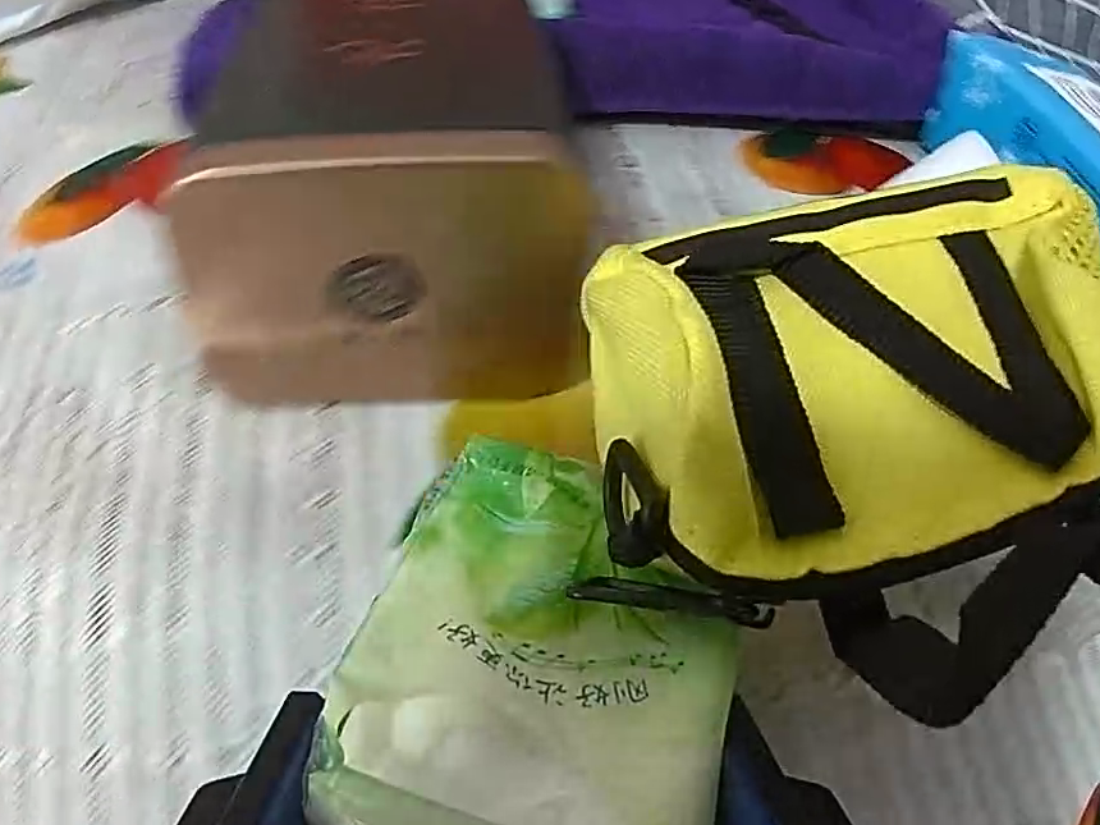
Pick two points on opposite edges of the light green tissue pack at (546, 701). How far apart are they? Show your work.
True size ≈ 5.3 cm
Edge pixels: (361, 627), (718, 770)
Size in pixels = √((718 − 361)² + (770 − 627)²) = 385 px
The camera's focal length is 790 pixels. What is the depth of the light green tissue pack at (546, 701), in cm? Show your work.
Distance = focal length × true size ÷ size in pixels = 790 × 5.3 ÷ 385 = 10.9 cm
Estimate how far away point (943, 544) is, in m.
0.101
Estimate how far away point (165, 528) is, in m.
0.152
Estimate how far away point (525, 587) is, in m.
0.112
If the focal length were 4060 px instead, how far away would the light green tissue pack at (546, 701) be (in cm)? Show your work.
Distance = focal length × true size ÷ size in pixels = 4060 × 5.3 ÷ 385 = 55.9 cm
